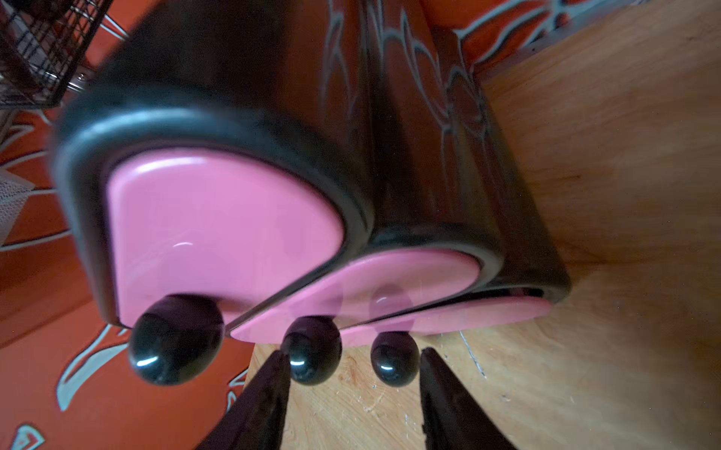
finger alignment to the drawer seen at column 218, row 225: Left 3.2 cm, up 6.0 cm.
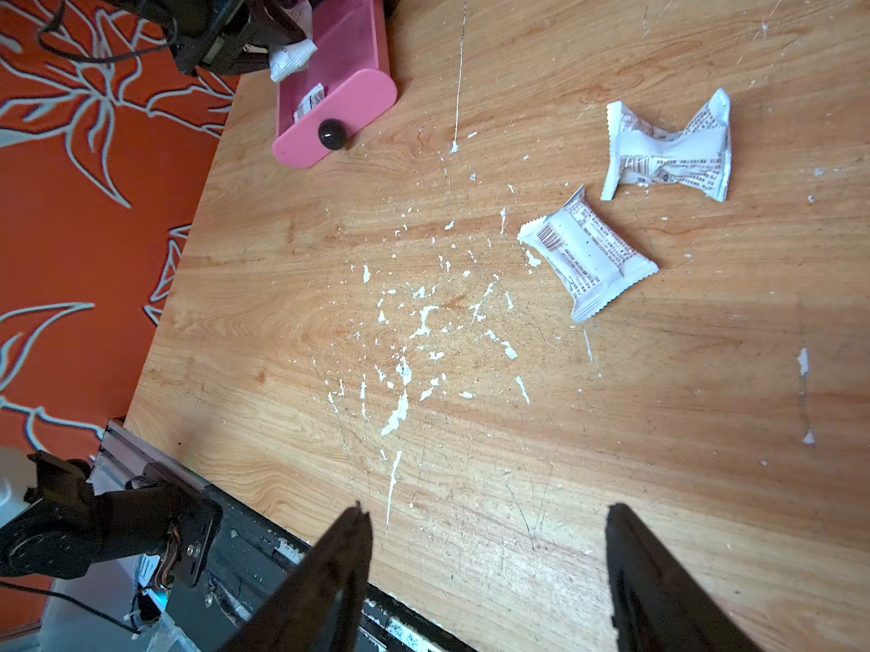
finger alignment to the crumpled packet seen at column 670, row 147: Right 10.2 cm, up 7.7 cm.
